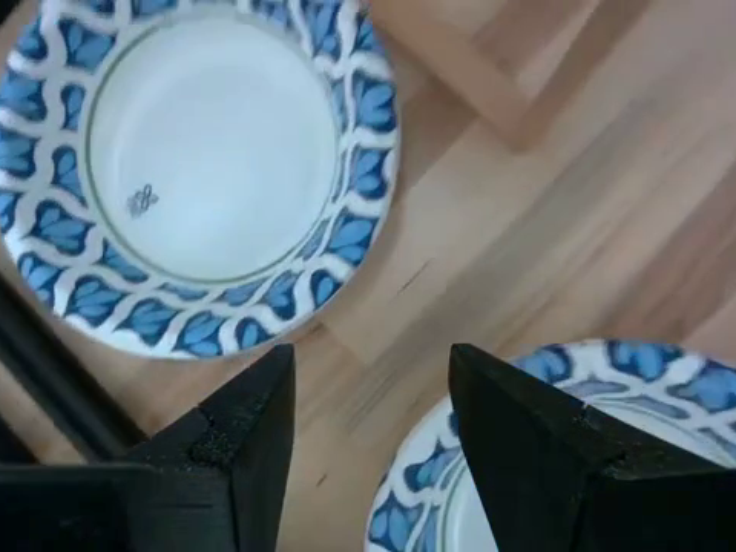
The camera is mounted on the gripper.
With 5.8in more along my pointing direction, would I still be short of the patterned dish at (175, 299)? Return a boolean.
false

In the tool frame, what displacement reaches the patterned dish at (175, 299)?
Move the gripper 3.2in to the left, 1.2in down and 4.6in forward.

